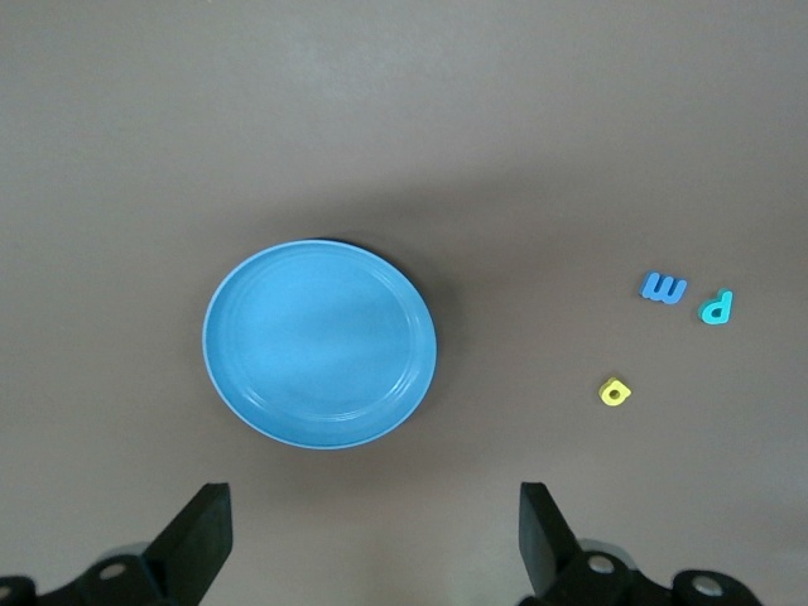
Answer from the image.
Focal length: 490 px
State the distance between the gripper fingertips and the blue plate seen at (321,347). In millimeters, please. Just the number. 280
